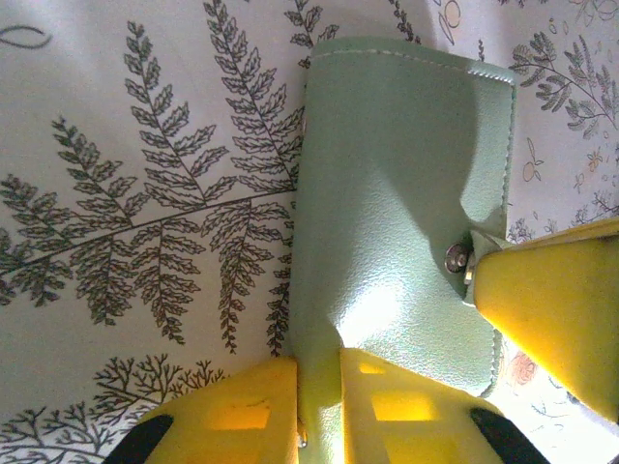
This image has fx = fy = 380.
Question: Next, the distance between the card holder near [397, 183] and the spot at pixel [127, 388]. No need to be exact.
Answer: 7 cm

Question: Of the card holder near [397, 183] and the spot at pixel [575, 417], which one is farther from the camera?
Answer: the spot at pixel [575, 417]

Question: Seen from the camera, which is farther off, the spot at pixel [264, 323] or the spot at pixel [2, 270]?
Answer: the spot at pixel [264, 323]

